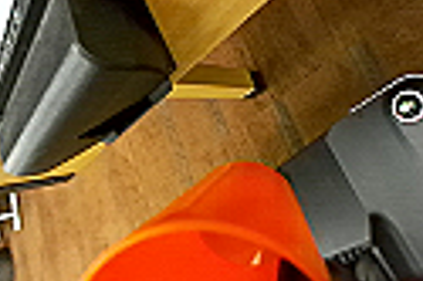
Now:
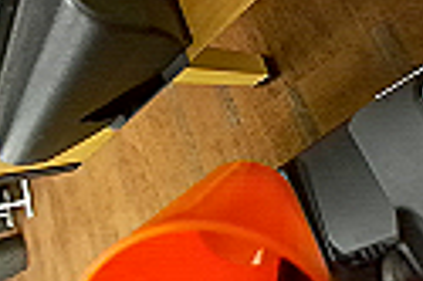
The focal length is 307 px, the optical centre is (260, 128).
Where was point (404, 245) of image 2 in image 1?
[376, 249]
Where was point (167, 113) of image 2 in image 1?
[157, 124]
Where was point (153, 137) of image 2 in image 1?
[144, 147]
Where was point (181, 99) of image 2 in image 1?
[171, 112]
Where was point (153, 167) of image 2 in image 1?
[144, 178]
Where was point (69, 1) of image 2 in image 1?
[75, 49]
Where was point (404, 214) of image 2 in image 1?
[376, 220]
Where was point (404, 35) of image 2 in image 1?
[379, 53]
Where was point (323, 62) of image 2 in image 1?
[306, 77]
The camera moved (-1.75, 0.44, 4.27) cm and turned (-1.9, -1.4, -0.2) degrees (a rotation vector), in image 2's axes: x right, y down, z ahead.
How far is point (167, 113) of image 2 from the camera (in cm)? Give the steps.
Same point in image 1: (157, 124)
Lens distortion: small
With the camera's turn undone = (157, 124) rotated by (1.9, 1.4, 0.2) degrees = (165, 114)
Parallax in x = 165 - 167 = -2 px, too small to triangulate
Estimated depth ≈ 153.8 cm
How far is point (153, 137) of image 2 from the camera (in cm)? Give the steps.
Same point in image 1: (144, 147)
Lens distortion: small
With the camera's turn undone = (144, 147) rotated by (1.9, 1.4, 0.2) degrees = (153, 136)
Parallax in y = 136 - 137 = -1 px, too small to triangulate
Estimated depth ≈ 165.3 cm
